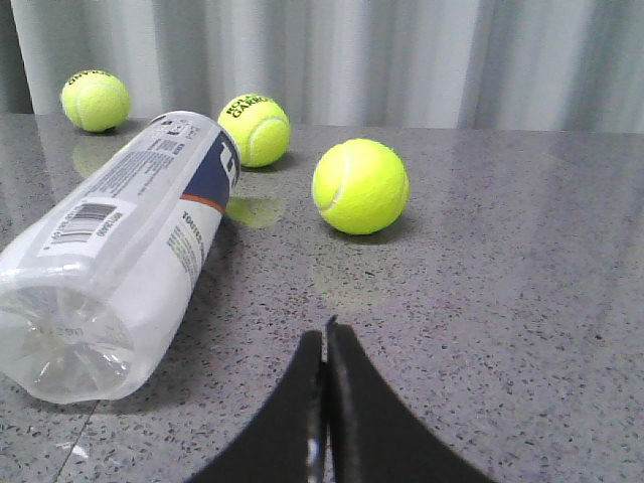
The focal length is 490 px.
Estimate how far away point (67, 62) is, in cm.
61.7
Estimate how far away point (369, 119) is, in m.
0.64
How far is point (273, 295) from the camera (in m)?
0.28
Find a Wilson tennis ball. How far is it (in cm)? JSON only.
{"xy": [256, 121], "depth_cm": 43.5}
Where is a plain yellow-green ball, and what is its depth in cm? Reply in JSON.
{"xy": [360, 181], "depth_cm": 31.9}
